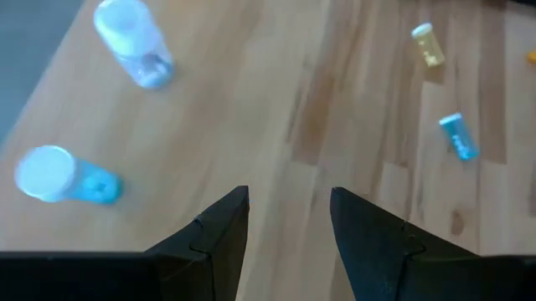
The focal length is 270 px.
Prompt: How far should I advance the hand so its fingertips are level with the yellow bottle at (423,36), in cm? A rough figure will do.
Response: Approximately 35cm.

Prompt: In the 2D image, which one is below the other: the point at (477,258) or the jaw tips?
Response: The point at (477,258).

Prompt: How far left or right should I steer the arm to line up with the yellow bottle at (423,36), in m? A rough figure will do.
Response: 0.22m right.

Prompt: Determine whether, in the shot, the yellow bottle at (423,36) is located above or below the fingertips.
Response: Above.

